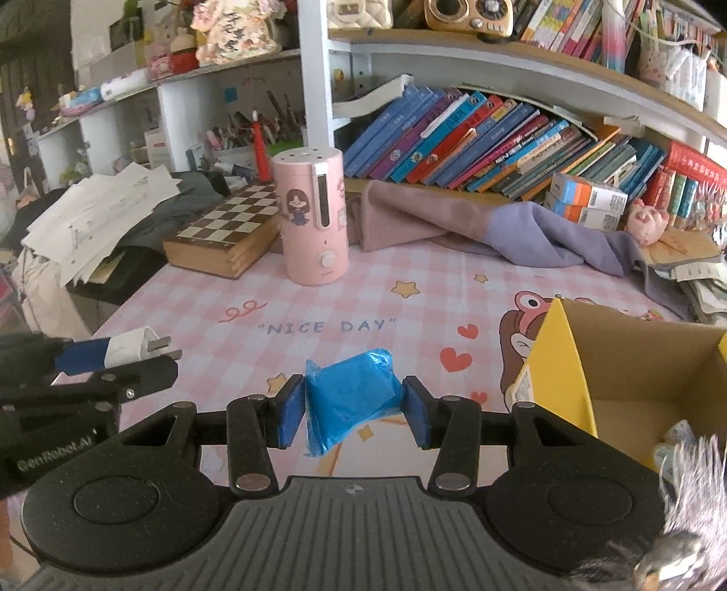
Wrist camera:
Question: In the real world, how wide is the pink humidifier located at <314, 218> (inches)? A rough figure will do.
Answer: 3 in

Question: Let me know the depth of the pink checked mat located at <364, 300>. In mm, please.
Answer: The depth is 417 mm.

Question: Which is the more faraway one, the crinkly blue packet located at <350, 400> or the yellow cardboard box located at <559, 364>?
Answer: It's the yellow cardboard box.

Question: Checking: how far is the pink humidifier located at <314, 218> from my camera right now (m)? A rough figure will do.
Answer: Maybe 0.38 m.

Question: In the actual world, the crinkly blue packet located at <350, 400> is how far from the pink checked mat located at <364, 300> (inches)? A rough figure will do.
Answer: Around 12 in.

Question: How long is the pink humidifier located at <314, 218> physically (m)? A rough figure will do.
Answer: 0.18 m end to end.

